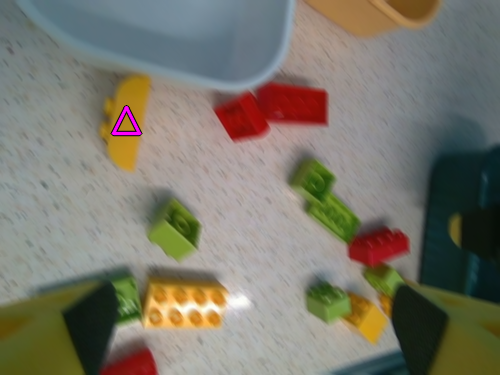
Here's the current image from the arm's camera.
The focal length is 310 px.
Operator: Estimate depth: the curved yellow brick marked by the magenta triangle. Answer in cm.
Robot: approx. 19.4 centimetres
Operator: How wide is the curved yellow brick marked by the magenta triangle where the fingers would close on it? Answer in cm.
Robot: approx. 1.9 centimetres
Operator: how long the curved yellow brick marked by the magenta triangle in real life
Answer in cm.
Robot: approx. 5.5 centimetres
